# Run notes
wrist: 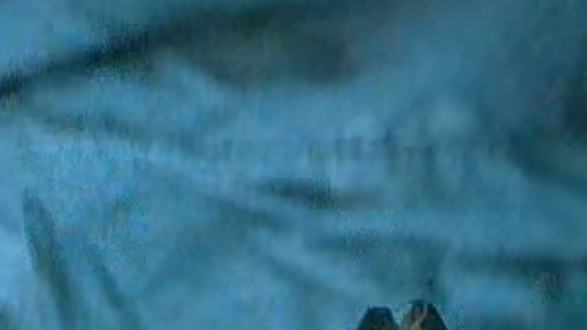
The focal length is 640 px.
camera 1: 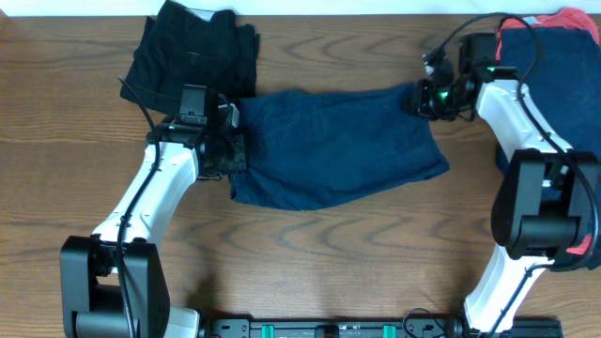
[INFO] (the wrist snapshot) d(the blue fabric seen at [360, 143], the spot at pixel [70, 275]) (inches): 6
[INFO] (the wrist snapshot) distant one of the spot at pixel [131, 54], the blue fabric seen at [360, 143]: spot at pixel [131, 54]
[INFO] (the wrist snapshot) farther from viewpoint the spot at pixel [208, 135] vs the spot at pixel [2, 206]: spot at pixel [2, 206]
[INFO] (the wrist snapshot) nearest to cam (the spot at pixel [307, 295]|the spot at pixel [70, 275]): spot at pixel [307, 295]
